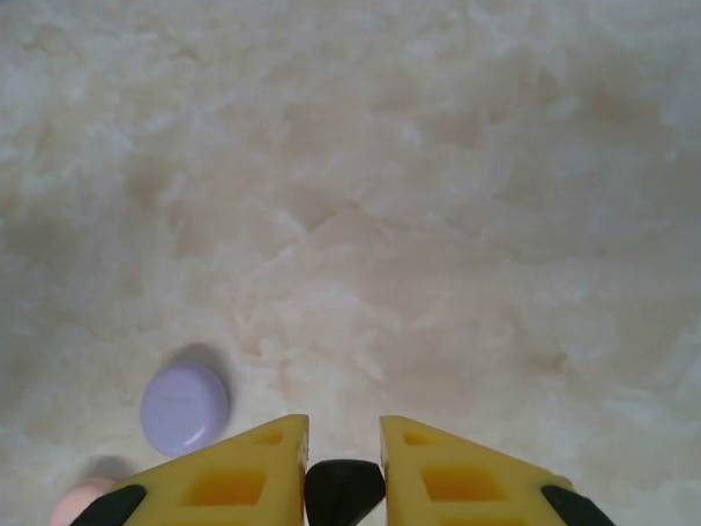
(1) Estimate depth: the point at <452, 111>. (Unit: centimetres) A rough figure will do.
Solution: 25
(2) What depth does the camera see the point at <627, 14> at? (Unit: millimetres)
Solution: 239
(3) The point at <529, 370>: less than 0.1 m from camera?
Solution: no
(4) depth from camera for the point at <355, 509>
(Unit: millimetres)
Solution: 89
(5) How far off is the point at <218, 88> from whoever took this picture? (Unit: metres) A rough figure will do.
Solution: 0.31
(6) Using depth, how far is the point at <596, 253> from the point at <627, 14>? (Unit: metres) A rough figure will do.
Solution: 0.13
